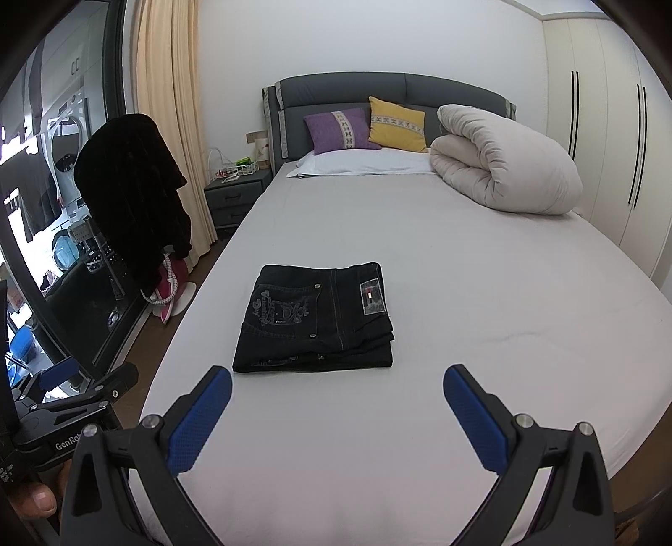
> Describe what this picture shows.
A bedroom seen from a gripper with blue pads, with dark jeans lying on a large white-sheeted bed, cushions and a bundled duvet near the headboard, and a mirror to the left.
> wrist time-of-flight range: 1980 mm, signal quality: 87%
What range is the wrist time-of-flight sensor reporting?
1980 mm
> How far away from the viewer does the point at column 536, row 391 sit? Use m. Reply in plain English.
0.310 m from the camera.
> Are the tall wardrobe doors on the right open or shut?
The wardrobe doors are shut.
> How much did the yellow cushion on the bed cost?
Can't tell from the photo.
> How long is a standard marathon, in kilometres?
About 42.2 km
